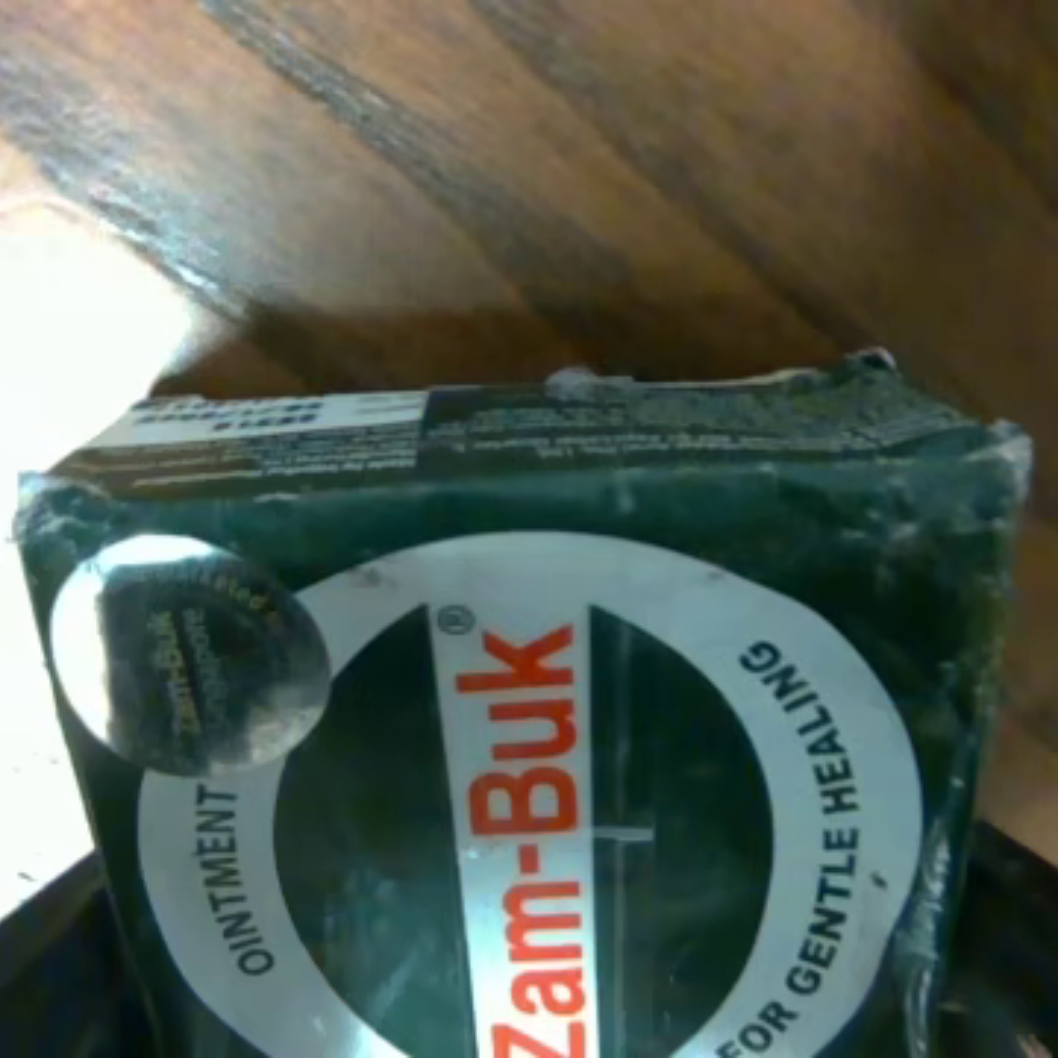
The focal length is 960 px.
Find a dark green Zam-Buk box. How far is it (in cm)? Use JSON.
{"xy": [601, 839], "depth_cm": 6.6}
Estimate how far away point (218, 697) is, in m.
0.062
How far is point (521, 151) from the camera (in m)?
0.072
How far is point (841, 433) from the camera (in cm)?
6.1
